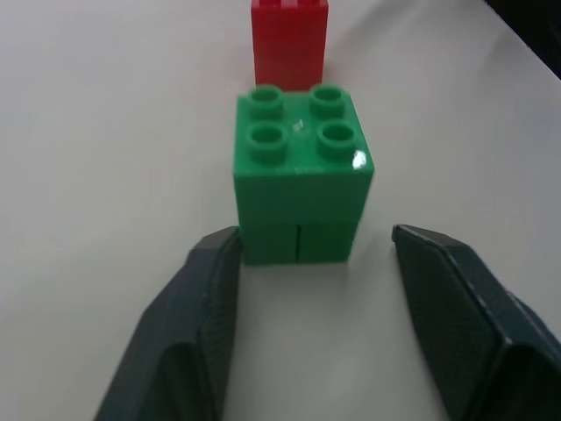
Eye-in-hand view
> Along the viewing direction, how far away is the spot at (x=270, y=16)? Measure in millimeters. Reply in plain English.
The spot at (x=270, y=16) lies at roughly 134 mm from the camera.
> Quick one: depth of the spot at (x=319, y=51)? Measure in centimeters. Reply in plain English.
The camera sees the spot at (x=319, y=51) at a depth of 14.6 cm.
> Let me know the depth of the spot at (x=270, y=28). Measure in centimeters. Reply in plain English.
The estimated depth of the spot at (x=270, y=28) from the camera is 13.8 cm.
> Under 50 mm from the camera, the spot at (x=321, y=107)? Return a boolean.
false
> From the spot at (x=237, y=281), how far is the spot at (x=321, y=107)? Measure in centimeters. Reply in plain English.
The direct distance between the spot at (x=237, y=281) and the spot at (x=321, y=107) works out to 5.2 cm.
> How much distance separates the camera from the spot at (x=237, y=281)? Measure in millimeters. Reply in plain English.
The spot at (x=237, y=281) lies at roughly 95 mm from the camera.
